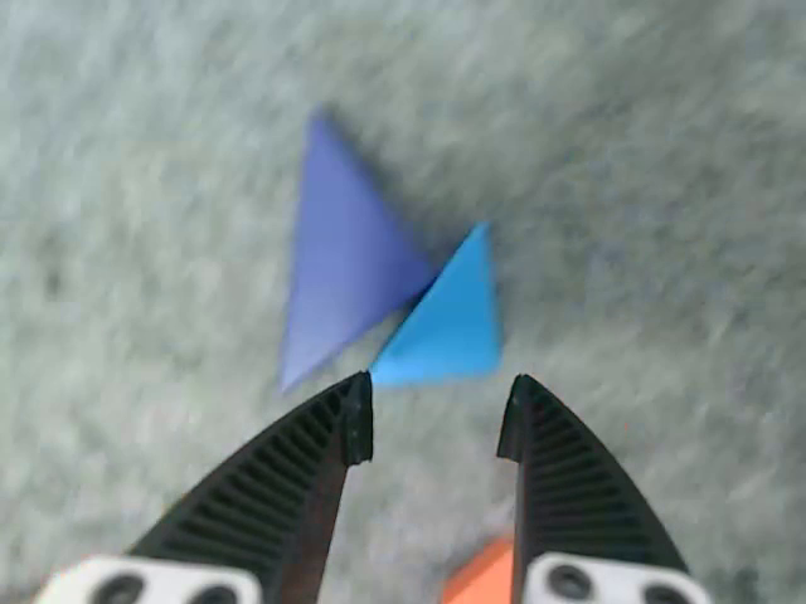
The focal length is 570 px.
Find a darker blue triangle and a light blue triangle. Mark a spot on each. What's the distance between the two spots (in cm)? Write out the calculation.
Darker blue triangle: at (339, 257), depth ≈ 13.5 cm
Light blue triangle: at (447, 322), depth ≈ 13.6 cm
Gap across the image ≈ 3.0 cm
Depth gap = 13.6 − 13.5 = 0.1 cm
Distance = √(gap across the image² + depth gap²) = √(3.0² + 0.1²) = 3.0 cm
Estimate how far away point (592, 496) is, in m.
0.091
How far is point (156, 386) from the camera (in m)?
0.154
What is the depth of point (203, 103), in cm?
14.2
